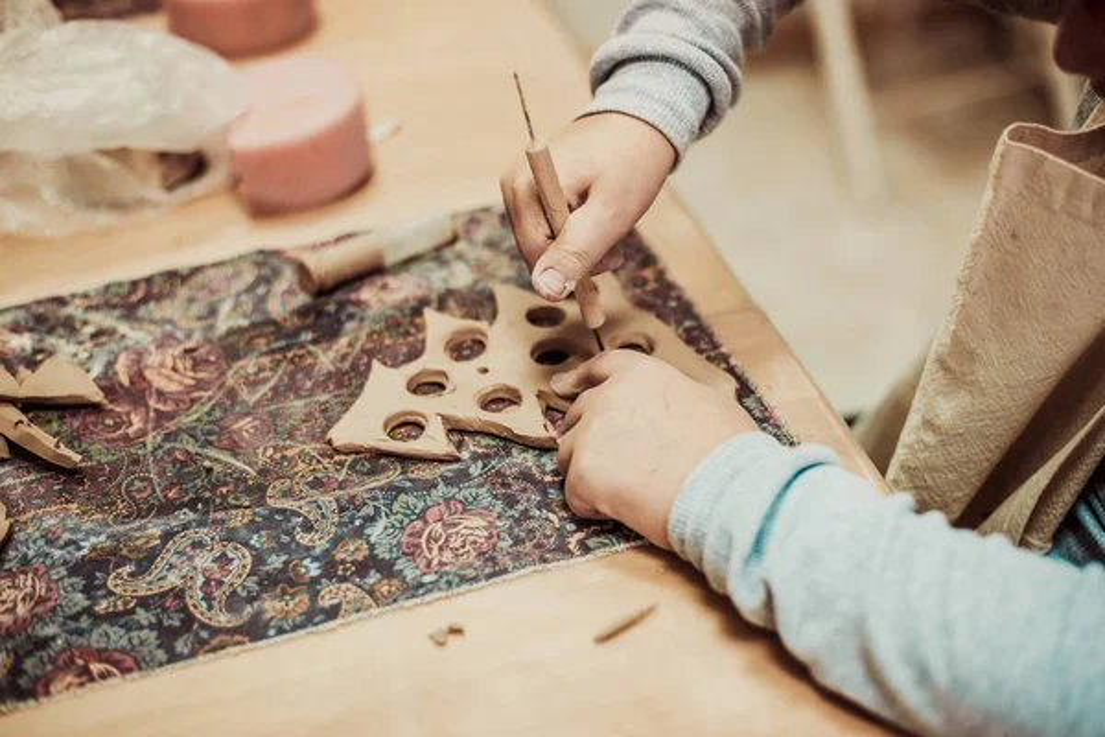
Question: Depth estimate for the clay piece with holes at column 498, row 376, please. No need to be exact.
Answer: It's about 67 cm away.

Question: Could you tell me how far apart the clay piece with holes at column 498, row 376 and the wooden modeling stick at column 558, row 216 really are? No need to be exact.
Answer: Best guess: 8 cm.

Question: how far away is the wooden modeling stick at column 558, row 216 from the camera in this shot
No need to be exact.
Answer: Roughly 65 cm.

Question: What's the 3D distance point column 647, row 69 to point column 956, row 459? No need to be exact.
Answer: Roughly 22 cm in a straight line.

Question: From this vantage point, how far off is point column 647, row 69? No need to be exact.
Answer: About 70 cm from the camera.

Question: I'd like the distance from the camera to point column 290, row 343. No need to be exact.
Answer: 70 cm.

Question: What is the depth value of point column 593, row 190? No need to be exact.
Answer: That's 67 cm.

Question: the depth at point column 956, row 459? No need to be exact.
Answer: Estimated at 67 cm.

